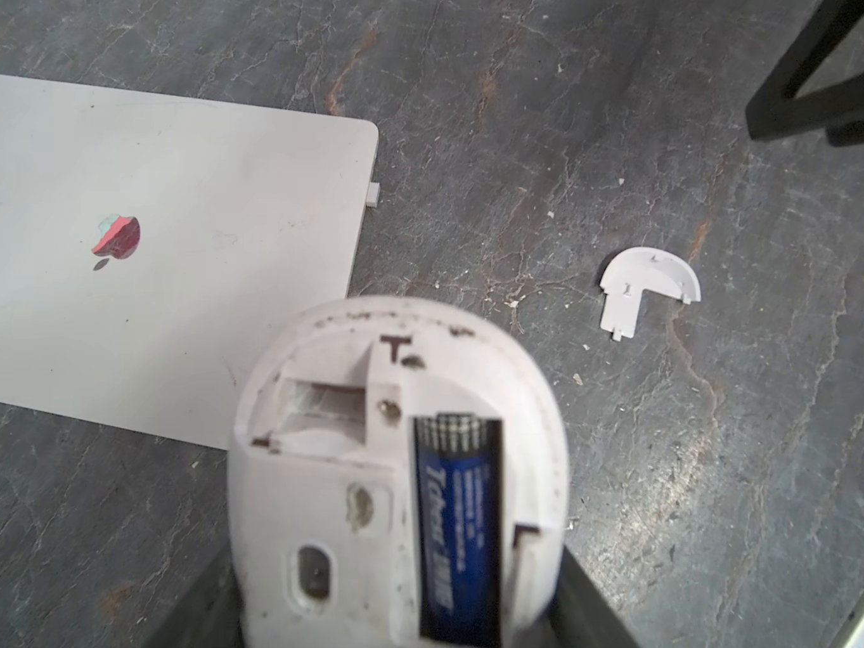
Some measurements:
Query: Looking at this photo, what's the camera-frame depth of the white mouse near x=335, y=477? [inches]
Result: 2.7in
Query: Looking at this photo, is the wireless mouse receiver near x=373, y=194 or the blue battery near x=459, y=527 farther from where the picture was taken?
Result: The wireless mouse receiver
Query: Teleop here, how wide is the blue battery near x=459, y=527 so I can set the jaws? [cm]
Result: 1.3cm
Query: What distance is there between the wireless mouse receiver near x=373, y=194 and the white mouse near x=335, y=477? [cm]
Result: 23.3cm
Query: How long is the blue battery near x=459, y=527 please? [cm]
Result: 3.8cm
